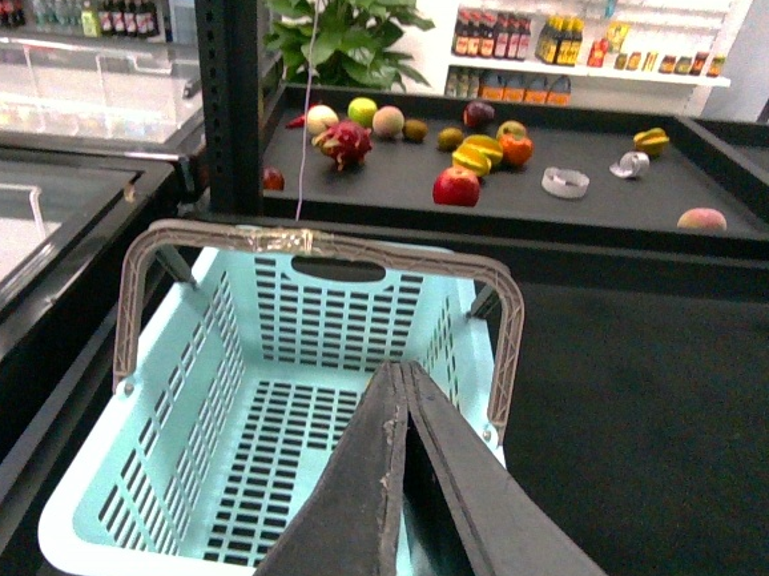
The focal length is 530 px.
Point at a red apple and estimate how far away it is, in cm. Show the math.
Position in the image: (457, 184)
Edges: (434, 186), (479, 186)
Span in the image = 479 - 434 = 45 px
Actual span ~ 9.3 cm
Distance = focal length * actual span / span in the image = 530 * 9.3 / 45 = 109.5 cm
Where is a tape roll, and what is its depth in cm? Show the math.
Position in the image: (563, 184)
Edges: (542, 180), (586, 187)
Span in the image = sqrt((586 - 542)**2 + (187 - 180)**2) = 45 px
Actual span ~ 10.3 cm
Distance = focal length * actual span / span in the image = 530 * 10.3 / 45 = 121.3 cm
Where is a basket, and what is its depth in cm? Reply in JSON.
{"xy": [217, 431], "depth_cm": 58.2}
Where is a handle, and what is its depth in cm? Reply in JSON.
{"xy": [164, 234], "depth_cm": 38.3}
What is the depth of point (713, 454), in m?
0.638
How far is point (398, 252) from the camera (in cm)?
36.8
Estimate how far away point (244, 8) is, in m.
0.745
